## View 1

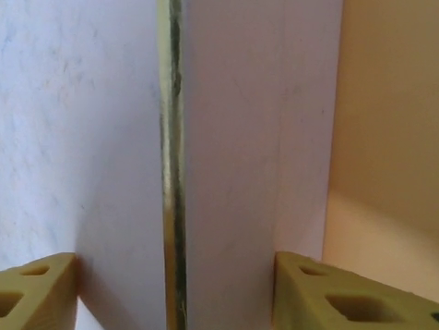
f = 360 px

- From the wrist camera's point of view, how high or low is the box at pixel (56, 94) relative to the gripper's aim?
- up: 4.3 cm
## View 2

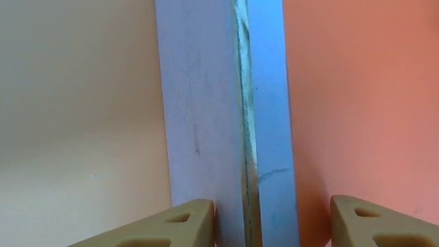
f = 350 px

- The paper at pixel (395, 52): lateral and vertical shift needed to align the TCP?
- right: 3.8 cm and up: 3.4 cm
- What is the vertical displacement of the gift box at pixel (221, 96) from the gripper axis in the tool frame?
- up: 3.4 cm
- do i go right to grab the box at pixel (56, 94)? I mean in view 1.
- nope
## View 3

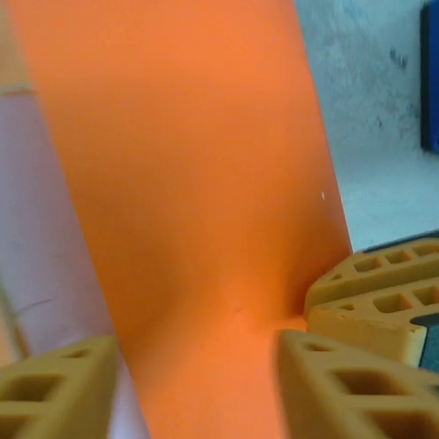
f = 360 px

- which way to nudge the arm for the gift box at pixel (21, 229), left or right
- left
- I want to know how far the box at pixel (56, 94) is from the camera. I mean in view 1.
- 8.5 cm
